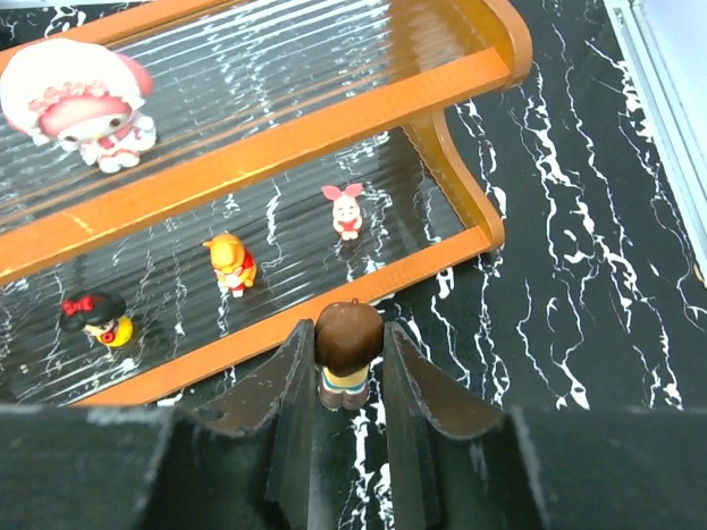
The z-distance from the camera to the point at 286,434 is seventy-nine millimetres.
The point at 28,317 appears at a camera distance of three hundred fifty-seven millimetres.
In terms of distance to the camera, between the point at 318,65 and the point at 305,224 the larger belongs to the point at 305,224.
